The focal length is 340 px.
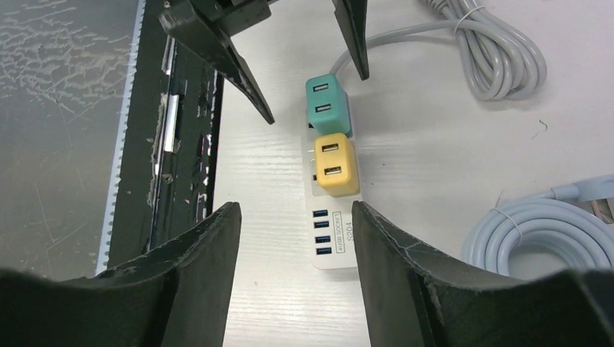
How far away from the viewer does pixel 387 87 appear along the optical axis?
13.17 inches

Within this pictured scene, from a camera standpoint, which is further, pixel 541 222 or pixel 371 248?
pixel 541 222

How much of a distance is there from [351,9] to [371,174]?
0.481 feet

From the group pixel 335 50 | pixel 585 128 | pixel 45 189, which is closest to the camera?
pixel 585 128

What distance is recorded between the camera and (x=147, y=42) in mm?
422

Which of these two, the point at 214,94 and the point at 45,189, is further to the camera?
the point at 45,189

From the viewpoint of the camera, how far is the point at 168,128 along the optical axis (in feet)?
1.26

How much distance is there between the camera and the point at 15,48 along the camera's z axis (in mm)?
487

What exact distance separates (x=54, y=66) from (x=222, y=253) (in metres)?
0.50

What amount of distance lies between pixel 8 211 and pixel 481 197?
1.760 ft

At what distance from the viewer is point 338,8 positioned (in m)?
0.25

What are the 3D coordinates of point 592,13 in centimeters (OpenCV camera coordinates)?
(25.2, -14.1, 30.4)

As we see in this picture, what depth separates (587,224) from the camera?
23.6 cm

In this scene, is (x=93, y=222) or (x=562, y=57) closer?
(x=562, y=57)

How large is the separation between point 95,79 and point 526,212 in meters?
0.49

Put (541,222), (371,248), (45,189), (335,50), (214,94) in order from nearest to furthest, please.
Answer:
1. (371,248)
2. (541,222)
3. (335,50)
4. (214,94)
5. (45,189)

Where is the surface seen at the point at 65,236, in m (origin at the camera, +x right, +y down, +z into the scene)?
(-0.278, 0.073, 0.383)

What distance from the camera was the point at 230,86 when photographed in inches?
14.96

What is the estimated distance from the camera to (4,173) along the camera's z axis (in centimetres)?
43.2

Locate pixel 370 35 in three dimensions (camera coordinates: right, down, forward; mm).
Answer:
(66, -142, 351)

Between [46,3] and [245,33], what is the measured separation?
349 mm

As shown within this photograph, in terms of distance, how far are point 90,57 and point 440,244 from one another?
48.0 cm

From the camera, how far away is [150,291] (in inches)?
2.38
